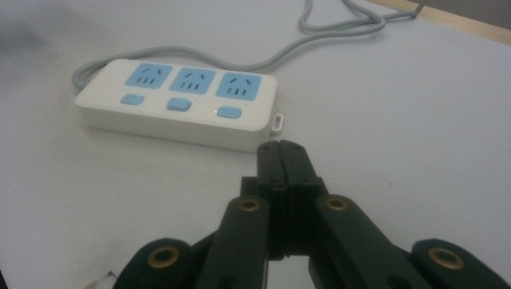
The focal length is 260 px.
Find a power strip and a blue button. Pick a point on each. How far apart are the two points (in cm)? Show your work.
Power strip: pixel (199, 105), depth ≈ 21.3 cm
Blue button: pixel (177, 105), depth ≈ 21.0 cm
Difference in the image plane ≈ 1.7 cm
Depth difference = 21.3 − 21.0 = 0.3 cm
Total distance = √(difference in the image plane² + depth difference²) = √(1.7² + 0.3²) = 1.7 cm
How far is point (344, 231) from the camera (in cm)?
6.0
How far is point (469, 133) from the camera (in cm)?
23.4
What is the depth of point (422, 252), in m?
0.06
